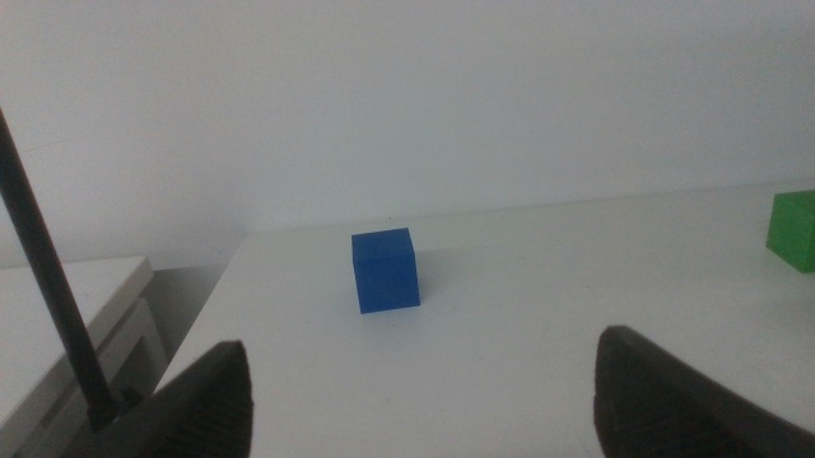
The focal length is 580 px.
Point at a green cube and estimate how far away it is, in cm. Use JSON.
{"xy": [793, 229], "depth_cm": 48.2}
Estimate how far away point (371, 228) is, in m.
0.658
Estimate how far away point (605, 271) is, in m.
0.511
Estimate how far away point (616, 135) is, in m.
0.625
